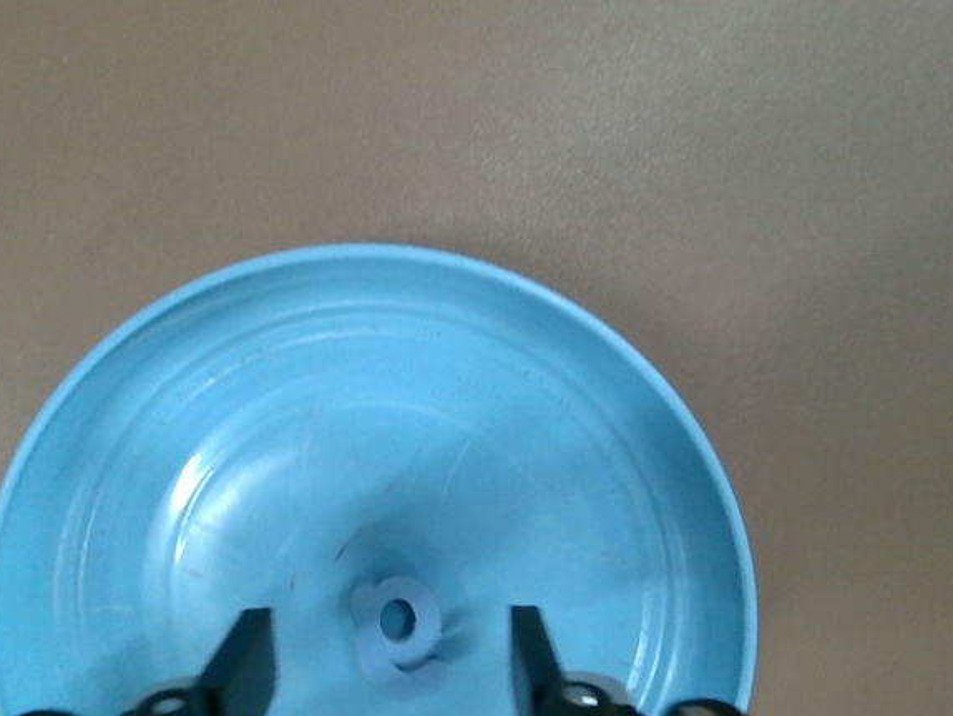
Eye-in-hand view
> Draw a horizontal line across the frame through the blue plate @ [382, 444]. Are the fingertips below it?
yes
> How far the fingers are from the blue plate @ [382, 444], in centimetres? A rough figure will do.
5 cm
